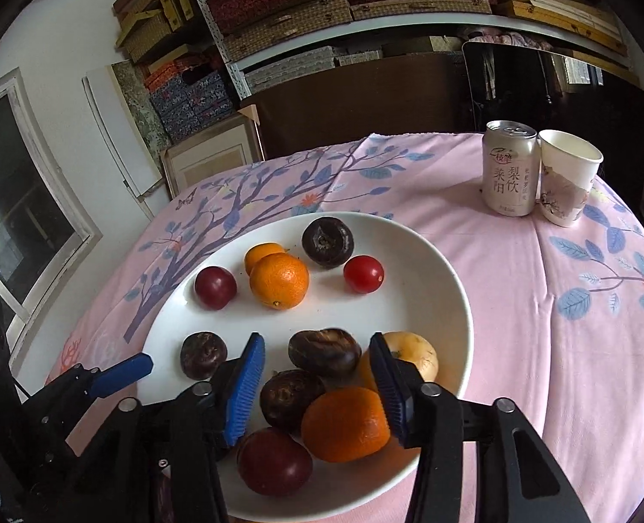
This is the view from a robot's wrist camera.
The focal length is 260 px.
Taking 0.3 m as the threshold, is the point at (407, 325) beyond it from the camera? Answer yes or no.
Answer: no
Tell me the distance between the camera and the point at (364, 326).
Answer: around 0.185 m
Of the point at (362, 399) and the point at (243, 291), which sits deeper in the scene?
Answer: the point at (243, 291)
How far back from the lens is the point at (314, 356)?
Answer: around 0.146 m
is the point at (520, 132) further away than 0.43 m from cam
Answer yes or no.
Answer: no
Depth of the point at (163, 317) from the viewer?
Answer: around 0.215 m
